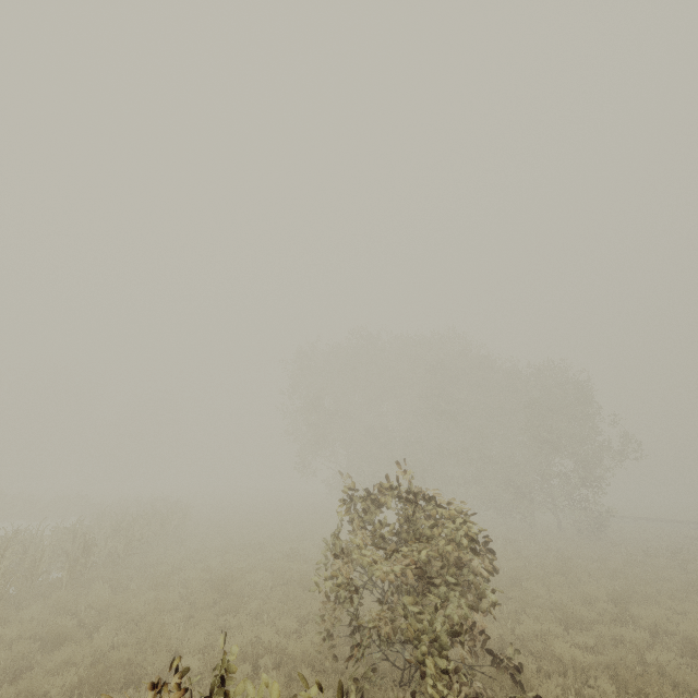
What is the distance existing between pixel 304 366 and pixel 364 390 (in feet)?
20.6

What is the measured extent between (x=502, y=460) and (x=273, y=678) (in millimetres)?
25032

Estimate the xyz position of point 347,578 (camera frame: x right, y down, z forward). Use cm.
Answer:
(-2, 336, 511)

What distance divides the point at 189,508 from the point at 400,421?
2148cm

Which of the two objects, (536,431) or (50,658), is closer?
(50,658)

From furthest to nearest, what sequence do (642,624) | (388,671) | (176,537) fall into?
(176,537) > (642,624) > (388,671)

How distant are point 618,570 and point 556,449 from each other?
30.1ft

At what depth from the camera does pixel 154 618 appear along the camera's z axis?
7895 millimetres

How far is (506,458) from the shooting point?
2759 cm

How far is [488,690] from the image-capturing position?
5.63 metres

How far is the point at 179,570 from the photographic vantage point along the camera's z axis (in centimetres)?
1274

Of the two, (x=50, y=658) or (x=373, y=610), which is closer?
(x=373, y=610)

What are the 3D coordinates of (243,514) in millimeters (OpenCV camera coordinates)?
(-8613, 13523, 28562)

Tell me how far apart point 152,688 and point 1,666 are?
7693 millimetres

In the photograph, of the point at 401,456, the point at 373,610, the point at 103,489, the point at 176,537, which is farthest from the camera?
the point at 103,489

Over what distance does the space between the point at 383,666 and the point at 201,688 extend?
3405mm

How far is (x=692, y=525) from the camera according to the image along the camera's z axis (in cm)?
2856

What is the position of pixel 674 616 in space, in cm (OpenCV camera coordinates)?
(839, 690, 899)

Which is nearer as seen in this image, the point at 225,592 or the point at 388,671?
the point at 388,671

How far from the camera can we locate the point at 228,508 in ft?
105

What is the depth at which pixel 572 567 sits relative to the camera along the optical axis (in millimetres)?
13867
